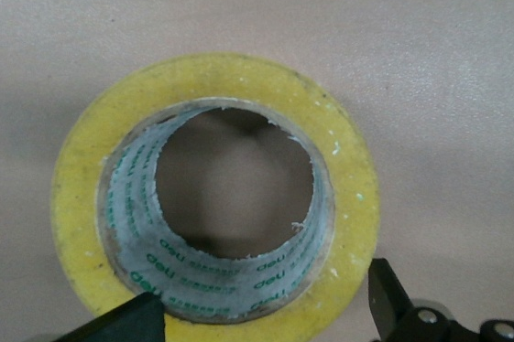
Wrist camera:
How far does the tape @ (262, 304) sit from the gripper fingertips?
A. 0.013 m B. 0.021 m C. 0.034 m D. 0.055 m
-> C.
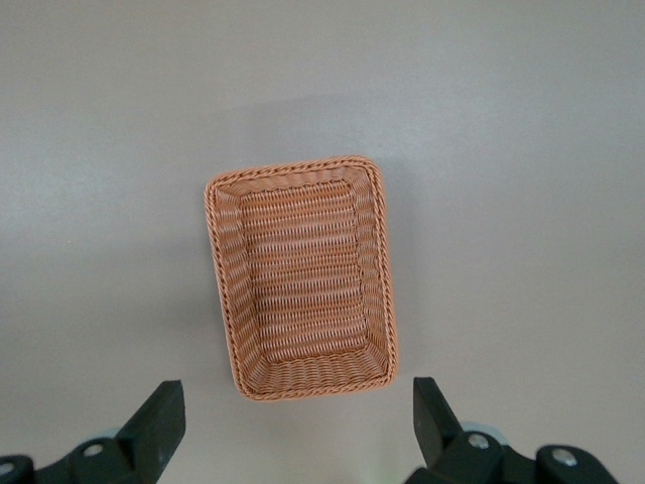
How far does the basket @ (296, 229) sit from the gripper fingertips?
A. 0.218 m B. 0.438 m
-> B.
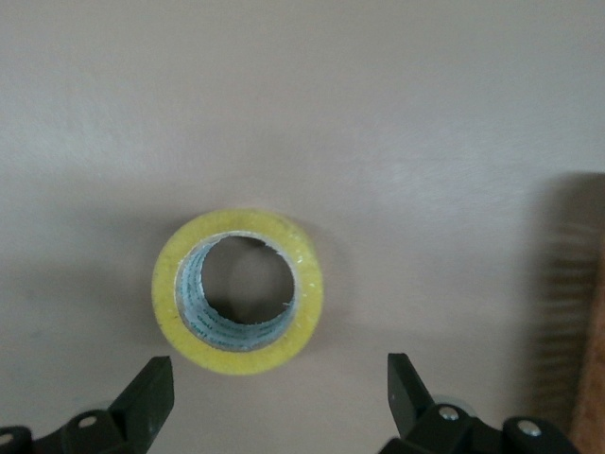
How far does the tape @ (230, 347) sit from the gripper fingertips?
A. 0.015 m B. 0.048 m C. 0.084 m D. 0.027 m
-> C.
